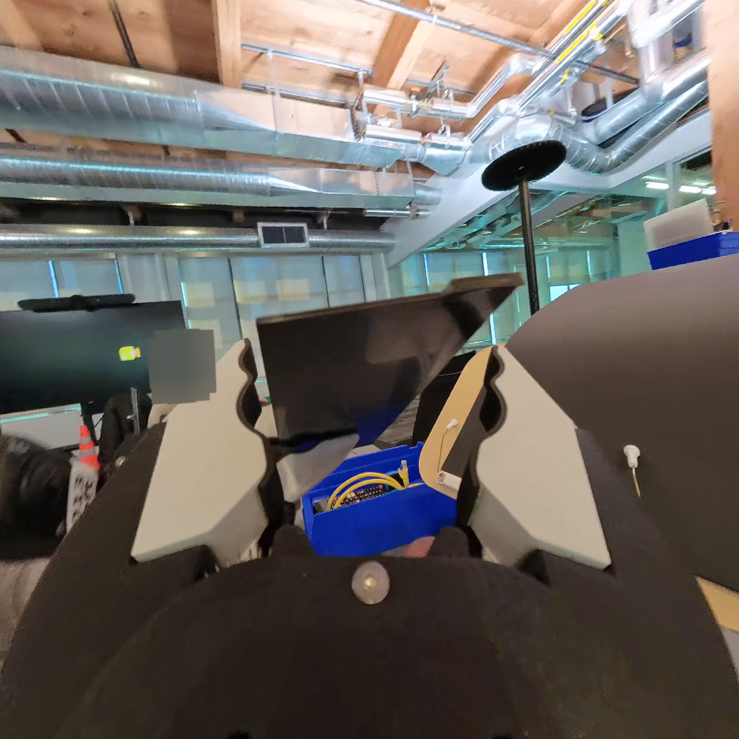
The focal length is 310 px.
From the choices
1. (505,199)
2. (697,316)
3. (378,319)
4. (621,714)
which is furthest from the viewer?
(505,199)

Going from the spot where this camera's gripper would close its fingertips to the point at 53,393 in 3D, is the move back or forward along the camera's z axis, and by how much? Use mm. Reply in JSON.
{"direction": "forward", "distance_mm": 2846}

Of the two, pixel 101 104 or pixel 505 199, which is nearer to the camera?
pixel 101 104

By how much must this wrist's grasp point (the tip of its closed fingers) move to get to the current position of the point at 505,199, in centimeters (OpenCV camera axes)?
(175.5, -217.3, 384.8)

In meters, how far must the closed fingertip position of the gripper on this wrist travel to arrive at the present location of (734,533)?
0.26

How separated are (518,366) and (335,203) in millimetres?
3925

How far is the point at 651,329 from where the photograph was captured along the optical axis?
0.33 m

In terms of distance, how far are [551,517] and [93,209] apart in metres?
5.56

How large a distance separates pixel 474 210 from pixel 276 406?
4020 mm

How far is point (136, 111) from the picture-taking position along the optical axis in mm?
2112

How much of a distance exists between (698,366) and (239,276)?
547.5 centimetres

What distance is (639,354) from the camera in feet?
1.04

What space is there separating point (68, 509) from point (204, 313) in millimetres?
5312

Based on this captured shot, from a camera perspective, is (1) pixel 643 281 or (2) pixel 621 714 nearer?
(2) pixel 621 714

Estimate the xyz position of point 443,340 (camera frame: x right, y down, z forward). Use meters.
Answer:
(0.029, -0.011, 0.120)

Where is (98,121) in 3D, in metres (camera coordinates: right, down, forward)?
(-1.855, -1.700, 2.124)

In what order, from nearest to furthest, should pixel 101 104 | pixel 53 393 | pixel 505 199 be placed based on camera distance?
pixel 101 104 < pixel 53 393 < pixel 505 199

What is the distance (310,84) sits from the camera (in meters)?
2.76

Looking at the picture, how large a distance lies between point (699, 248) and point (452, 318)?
1.56 metres

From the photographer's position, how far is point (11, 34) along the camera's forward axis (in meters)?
1.86

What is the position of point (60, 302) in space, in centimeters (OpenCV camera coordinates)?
(-291.9, -63.0, 292.7)

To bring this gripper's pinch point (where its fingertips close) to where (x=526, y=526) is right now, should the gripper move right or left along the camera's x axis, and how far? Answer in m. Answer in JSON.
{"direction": "right", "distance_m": 0.031}

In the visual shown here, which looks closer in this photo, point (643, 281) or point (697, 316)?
point (697, 316)

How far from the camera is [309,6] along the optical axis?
2149mm

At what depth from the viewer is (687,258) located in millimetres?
1133

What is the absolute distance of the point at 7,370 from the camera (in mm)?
2878

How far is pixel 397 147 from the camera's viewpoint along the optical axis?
2849 millimetres
